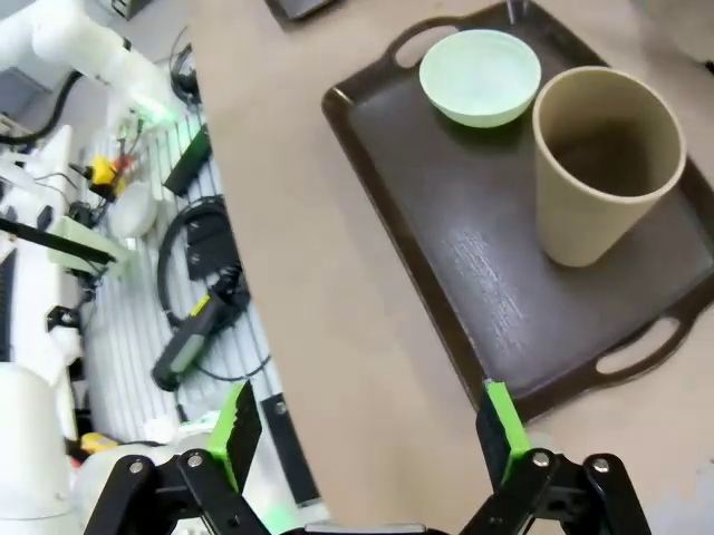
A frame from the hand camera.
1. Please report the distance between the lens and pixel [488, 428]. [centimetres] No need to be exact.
The depth is 12 centimetres.
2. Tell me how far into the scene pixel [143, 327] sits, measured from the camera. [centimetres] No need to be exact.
Close to 65 centimetres.
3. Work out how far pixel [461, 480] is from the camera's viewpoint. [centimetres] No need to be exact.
It's 30 centimetres away.
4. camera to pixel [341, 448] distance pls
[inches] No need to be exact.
That's 13 inches.
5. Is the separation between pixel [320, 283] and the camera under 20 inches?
yes
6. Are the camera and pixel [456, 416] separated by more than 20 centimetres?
yes
